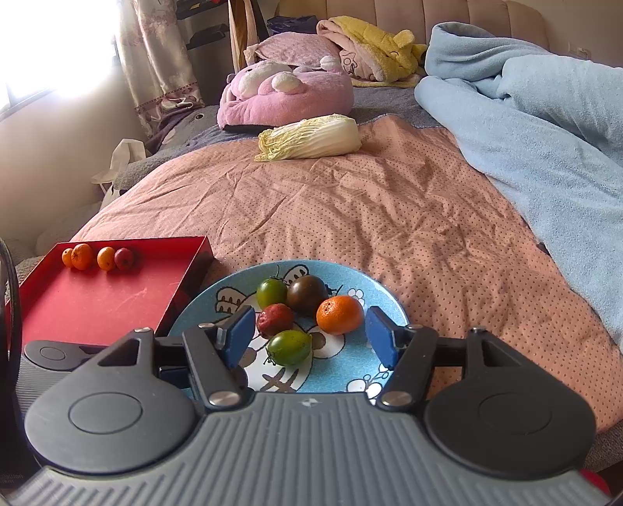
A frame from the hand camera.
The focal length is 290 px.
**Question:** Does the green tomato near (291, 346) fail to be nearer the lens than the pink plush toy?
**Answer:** no

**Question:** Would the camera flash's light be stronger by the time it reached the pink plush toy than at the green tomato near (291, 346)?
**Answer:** no

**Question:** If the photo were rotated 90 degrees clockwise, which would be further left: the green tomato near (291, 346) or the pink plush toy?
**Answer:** the green tomato

